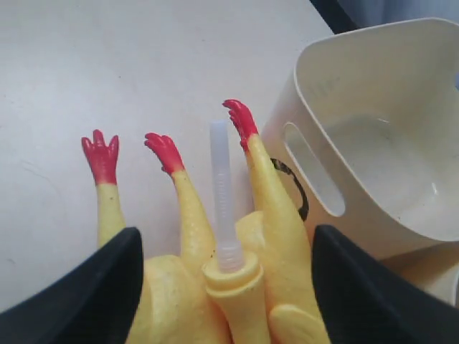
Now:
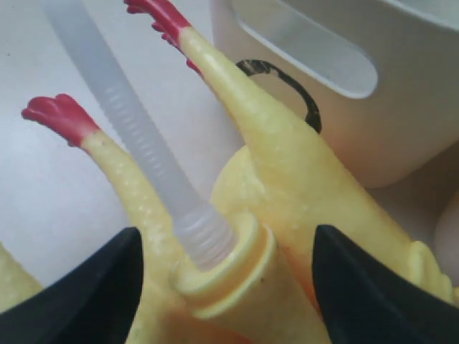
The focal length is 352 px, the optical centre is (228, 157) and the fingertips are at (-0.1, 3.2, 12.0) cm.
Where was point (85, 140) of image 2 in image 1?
[175, 172]
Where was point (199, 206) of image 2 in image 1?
[234, 240]
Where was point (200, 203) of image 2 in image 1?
[234, 238]
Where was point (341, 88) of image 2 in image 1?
[324, 205]
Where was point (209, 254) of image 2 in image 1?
[229, 265]
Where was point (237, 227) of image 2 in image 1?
[246, 258]
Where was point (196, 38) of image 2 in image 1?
[258, 142]
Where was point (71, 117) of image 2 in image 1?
[171, 154]
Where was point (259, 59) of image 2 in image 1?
[287, 165]
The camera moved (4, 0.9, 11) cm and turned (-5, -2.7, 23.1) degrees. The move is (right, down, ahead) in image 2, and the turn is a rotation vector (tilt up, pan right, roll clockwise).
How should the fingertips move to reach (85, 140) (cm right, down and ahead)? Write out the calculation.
Same point in image 1: (175, 172)
Lens distortion: small
Corrected for the turn = (175, 172) rotated by (5, 2.7, -23.1) degrees = (195, 158)
Shift in x = 195 - 85 = 110 px
Pixels from centre = 195 - 228 = -33 px
Depth = (focal length × move right - pixels from centre × move ahead) / shift = (352 × 4 - (-33) × 11) / 110 = (1408 - (-363)) / 110 = 1771 / 110 = 16.1 cm
Right of the camera = (x - centre x) × depth / focal length = (85 - 228) × 16.1 / 352 = -6.5 cm
Down from the camera = (y - centre y) × depth / focal length = (140 - 157) × 16.1 / 352 = -0.8 cm
Offset = (right, down, depth) - fingertips = (-6.5, -0.8, 16.1) - (-0.1, 3.2, 12.0) = (-6.4, -4.0, 4.1) cm
Between the fingers? no
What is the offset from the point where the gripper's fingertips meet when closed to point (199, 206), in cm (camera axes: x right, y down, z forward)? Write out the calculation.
Same point in image 1: (234, 240)
Lens distortion: small
Corrected for the turn = (234, 240) rotated by (5, 2.7, -23.1) degrees = (276, 197)
Shift in x = 276 - 199 = 77 px
Pixels from centre = 276 - 228 = 48 px
Depth = (focal length × move right - pixels from centre × move ahead) / shift = (352 × 4 - 48 × 11) / 77 = (1408 - 528) / 77 = 880 / 77 = 11.4 cm
Right of the camera = (x - centre x) × depth / focal length = (199 - 228) × 11.4 / 352 = -0.9 cm
Down from the camera = (y - centre y) × depth / focal length = (206 - 157) × 11.4 / 352 = 1.6 cm
Offset = (right, down, depth) - fingertips = (-0.9, 1.6, 11.4) - (-0.1, 3.2, 12.0) = (-0.8, -1.6, -0.6) cm
Between the fingers? maybe
